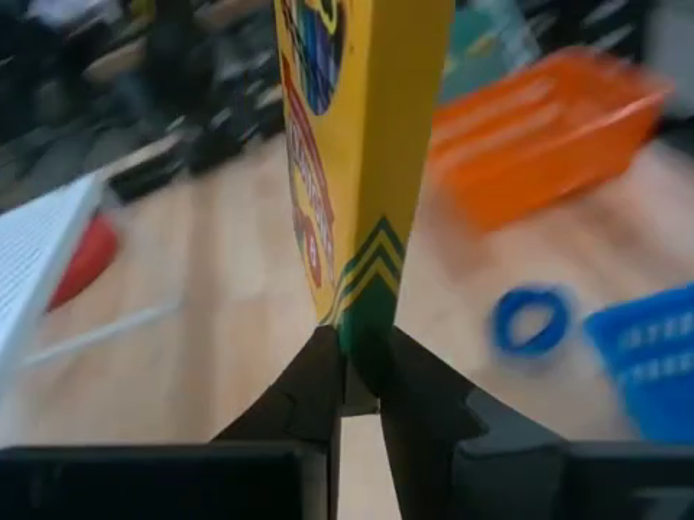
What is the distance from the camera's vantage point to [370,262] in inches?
3.10

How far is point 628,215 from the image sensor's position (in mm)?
324

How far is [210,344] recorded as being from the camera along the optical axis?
0.368m

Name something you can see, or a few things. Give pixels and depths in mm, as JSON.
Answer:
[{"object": "green chevrons", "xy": [359, 295], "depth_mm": 83}]

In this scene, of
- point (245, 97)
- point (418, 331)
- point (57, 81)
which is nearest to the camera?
point (418, 331)

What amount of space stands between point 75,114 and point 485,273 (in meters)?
4.406

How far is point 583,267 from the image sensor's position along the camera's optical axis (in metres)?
0.305

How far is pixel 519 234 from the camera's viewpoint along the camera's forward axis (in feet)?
1.129

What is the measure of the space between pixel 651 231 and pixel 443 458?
30.5cm

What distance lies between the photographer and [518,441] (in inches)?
2.31

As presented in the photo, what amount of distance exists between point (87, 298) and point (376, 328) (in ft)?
1.599

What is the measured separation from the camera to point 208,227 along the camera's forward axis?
508 millimetres

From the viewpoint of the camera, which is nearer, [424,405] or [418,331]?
[424,405]

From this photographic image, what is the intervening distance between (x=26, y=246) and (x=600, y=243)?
370 millimetres

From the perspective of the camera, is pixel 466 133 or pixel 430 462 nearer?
pixel 430 462

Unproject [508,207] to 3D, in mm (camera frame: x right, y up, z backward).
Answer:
(114, 37, -339)

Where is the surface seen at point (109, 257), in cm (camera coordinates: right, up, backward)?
(-27.4, 0.2, -52.3)

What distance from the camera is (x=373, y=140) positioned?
0.064 m
